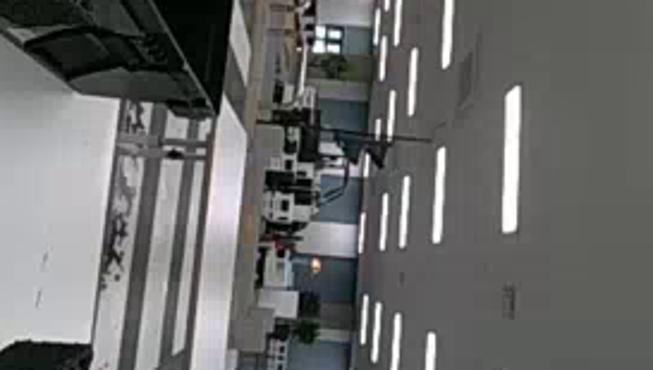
Distance (point (625, 113), point (20, 275)) (meters):
3.34
less depth (point (422, 72) vs point (556, 163)):
point (556, 163)
front-most of point (596, 127), point (503, 34):
point (596, 127)
further back: point (51, 194) or point (625, 113):
point (625, 113)
point (20, 275) depth (from camera) (meters):
0.45
Euclidean distance point (51, 194) to point (556, 163) (meters):
3.91
